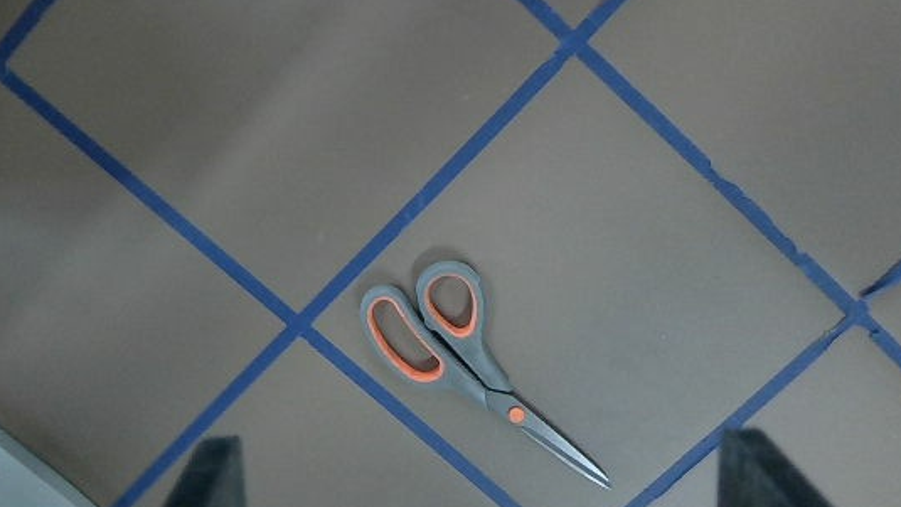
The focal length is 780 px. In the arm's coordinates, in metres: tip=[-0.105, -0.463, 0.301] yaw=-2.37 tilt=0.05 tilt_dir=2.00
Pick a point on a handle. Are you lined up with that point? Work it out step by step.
Handle: pixel (445, 371)
Going straight down, the gripper lands at: (450, 190)
Offset right in the image ≈ -0.005 m
Offset up in the image ≈ -0.111 m
Image right, in the arm's axes = (cos(yaw), sin(yaw)) = (cos(-2.37), sin(-2.37)) = (-0.717, -0.697)
Image up, in the arm's axes = (-sin(yaw), cos(yaw)) = (0.697, -0.717)
Move = offset right × image right + offset up × image up = -0.005 × (-0.717, -0.697) + (-0.111) × (0.697, -0.717) = (-0.074, 0.083) m
Target = tip + move = (-0.105, -0.463) + (-0.074, 0.083) = (-0.179, -0.380) m
Length of the move = √((-0.074)² + 0.083²) = 0.111 m
Lined up (within 0.02 m)? 0.111 ≥ 0.02, so no
